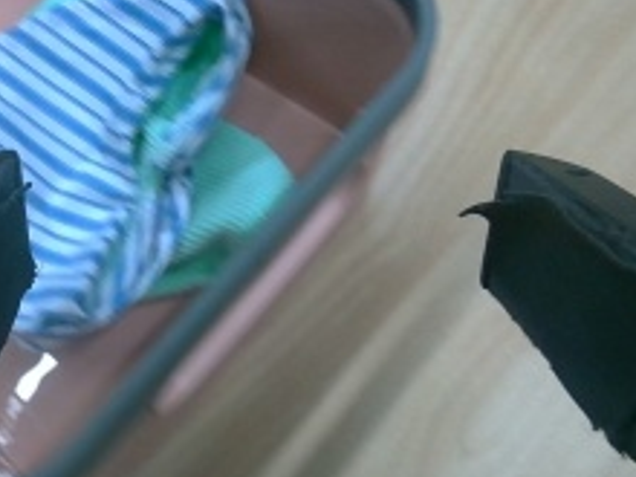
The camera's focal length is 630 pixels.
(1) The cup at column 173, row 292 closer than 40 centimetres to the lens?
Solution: I can't spot any cup.
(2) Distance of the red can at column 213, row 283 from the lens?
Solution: This photo doesn't show any red can.
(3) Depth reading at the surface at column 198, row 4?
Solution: Approximately 20.7 centimetres
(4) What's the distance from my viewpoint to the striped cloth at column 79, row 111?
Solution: Approximately 20.7 centimetres
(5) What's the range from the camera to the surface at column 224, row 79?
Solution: Approximately 21.1 centimetres
